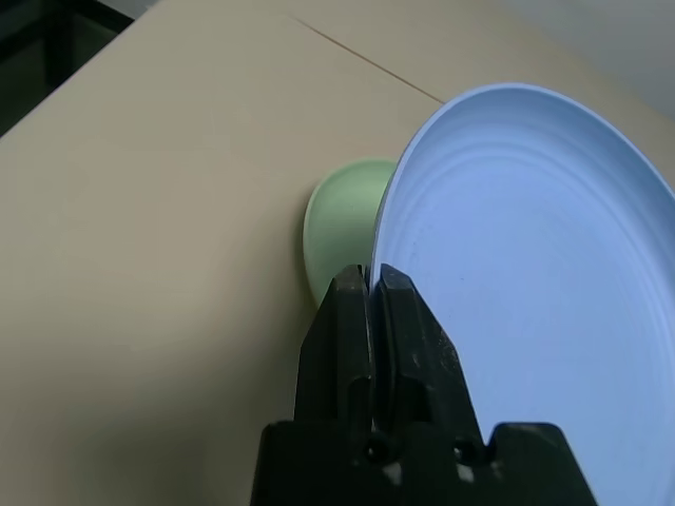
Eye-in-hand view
Prompt: How far does the camera sit from the spot at (541, 277) (inches)?
Response: 6.4 in

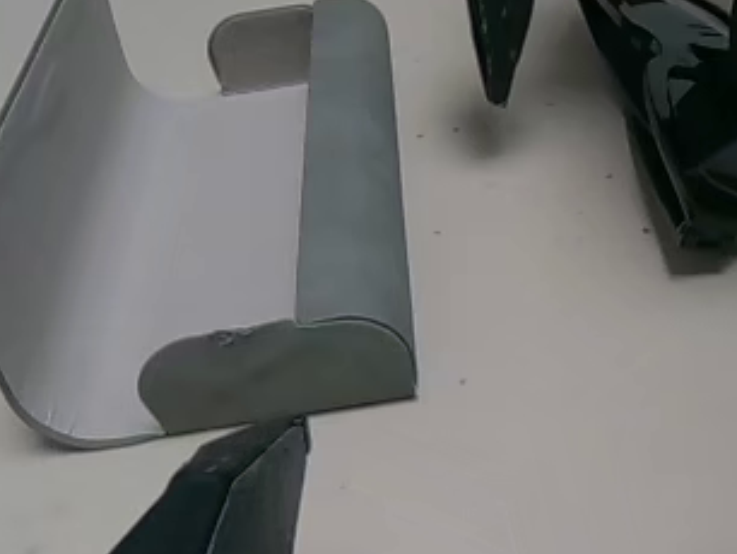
Prompt: How far does the camera sit from the spot at (694, 208) (inches)?
Response: 8.2 in

